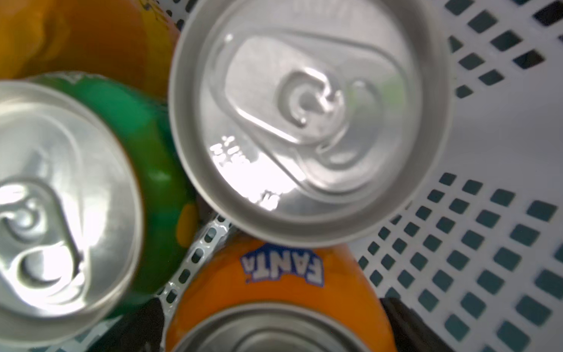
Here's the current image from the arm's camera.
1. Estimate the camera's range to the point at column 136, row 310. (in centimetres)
7.9 cm
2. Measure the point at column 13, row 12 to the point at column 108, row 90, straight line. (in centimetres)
3.2 cm
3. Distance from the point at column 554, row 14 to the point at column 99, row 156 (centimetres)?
14.9 cm
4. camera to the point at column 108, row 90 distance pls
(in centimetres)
5.7 cm
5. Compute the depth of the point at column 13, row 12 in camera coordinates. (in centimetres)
5.7 cm
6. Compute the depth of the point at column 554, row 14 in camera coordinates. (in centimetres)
9.4 cm
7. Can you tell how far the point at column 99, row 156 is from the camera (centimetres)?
5.1 cm
